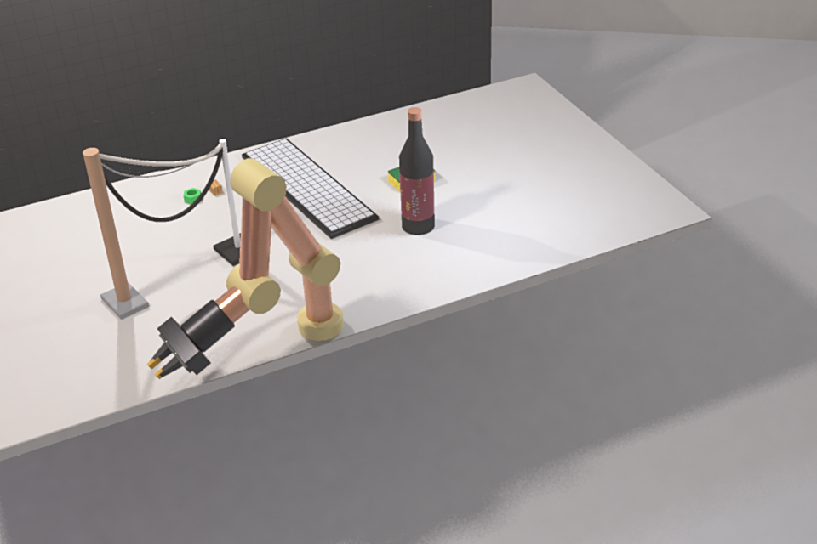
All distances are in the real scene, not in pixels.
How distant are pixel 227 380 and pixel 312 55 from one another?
1.24m

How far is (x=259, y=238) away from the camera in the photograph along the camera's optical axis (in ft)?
6.98

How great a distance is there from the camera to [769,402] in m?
3.09

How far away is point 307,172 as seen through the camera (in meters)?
2.85

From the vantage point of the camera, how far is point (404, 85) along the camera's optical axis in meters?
3.42

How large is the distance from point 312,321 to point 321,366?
2.972 ft

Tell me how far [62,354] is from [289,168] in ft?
2.52

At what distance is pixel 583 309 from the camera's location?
341.9 centimetres

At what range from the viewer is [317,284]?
2.28 metres

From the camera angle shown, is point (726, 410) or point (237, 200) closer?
point (237, 200)

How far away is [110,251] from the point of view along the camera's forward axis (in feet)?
7.84

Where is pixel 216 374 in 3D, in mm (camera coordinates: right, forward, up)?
(-377, 2303, -201)

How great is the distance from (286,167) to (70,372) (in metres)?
0.80

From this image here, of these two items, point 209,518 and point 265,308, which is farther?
point 209,518

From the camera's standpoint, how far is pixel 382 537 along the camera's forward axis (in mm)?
2772

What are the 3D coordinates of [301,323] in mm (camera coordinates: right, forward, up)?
(-215, 2367, -104)

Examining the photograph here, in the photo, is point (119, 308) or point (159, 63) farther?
point (159, 63)
